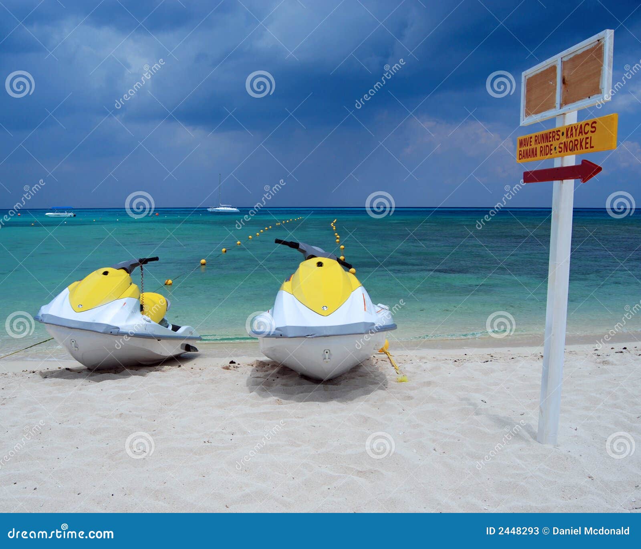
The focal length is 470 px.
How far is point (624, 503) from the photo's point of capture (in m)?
3.40

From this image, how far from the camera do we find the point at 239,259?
2211cm

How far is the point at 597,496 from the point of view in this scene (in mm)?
3486

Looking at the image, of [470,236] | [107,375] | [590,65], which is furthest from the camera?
[470,236]

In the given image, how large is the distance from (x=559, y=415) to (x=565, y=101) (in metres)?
3.05

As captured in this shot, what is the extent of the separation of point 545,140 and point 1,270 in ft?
64.5

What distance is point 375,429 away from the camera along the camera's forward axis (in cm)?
468

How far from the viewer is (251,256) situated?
2355 centimetres

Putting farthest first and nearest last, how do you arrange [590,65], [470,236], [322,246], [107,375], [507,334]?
[470,236], [322,246], [507,334], [107,375], [590,65]

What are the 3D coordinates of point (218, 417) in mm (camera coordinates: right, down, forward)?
(-1085, 1517, 4977)

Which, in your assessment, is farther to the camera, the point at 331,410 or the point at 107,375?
the point at 107,375

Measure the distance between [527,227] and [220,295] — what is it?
46716mm

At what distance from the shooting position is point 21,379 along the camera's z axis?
21.2 feet

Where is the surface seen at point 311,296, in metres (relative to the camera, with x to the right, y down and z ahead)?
(-0.11, 0.26, 5.54)

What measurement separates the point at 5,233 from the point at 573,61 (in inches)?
1837

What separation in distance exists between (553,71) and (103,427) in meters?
5.36

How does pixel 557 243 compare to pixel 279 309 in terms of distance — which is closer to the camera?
pixel 557 243

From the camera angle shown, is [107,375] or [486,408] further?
[107,375]

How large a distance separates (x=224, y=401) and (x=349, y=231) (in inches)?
1588

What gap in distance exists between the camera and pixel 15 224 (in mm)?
55719

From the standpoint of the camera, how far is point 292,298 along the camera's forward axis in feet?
18.7

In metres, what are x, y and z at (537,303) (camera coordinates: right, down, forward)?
(5.54, 0.75, 11.97)

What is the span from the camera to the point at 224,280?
52.2 feet
